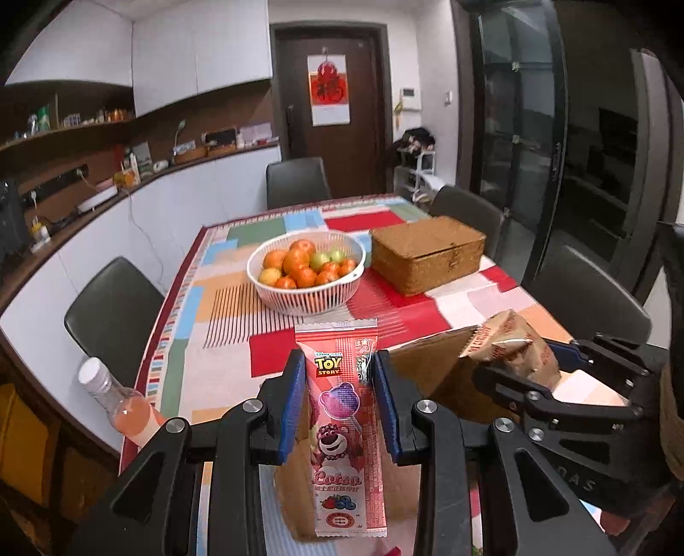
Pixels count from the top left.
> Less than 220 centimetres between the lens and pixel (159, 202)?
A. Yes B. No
A
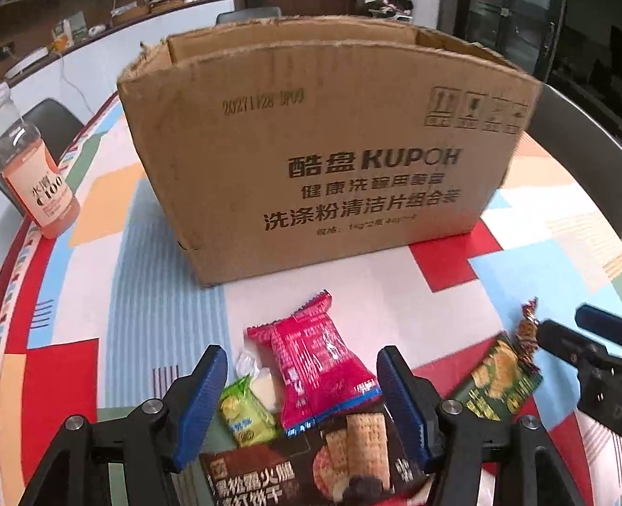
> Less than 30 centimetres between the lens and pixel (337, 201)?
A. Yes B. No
A
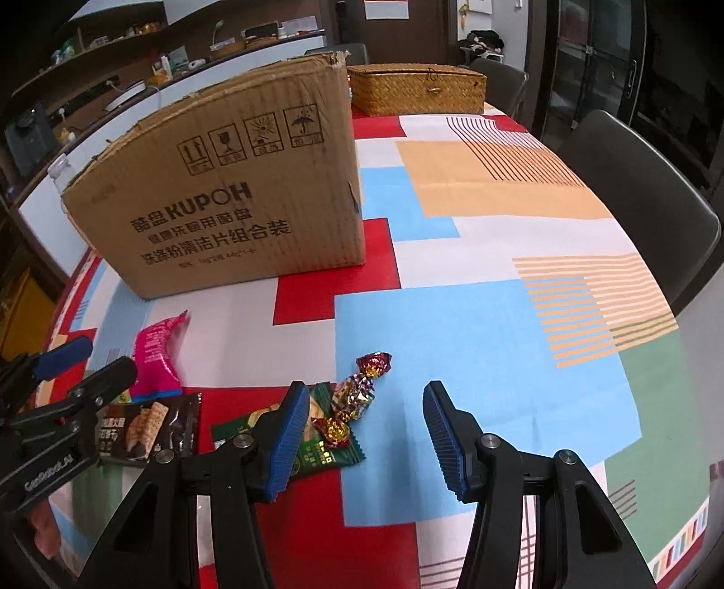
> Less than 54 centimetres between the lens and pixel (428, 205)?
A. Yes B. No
A
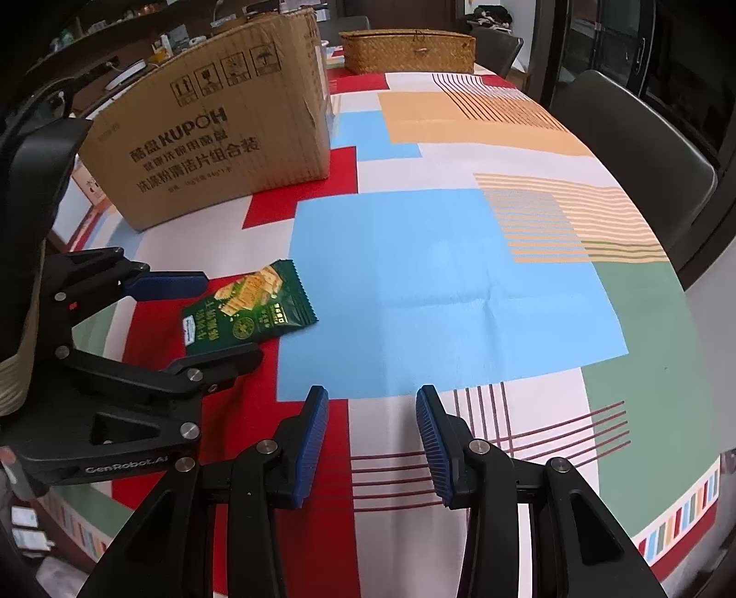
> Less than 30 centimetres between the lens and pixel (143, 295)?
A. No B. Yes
B
